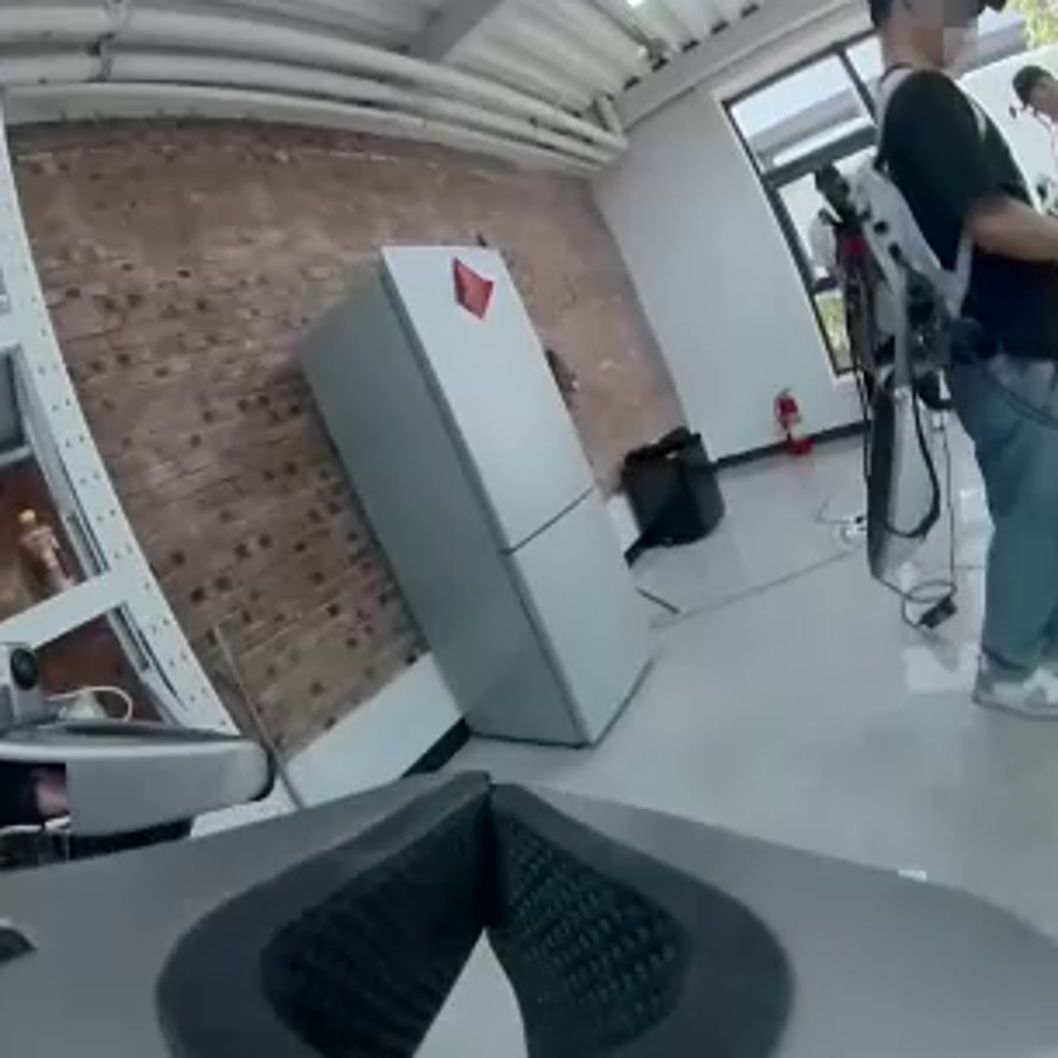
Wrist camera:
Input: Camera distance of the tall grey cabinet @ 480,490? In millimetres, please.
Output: Roughly 1324 millimetres
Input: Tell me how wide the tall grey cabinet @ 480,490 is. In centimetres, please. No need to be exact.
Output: Roughly 70 centimetres
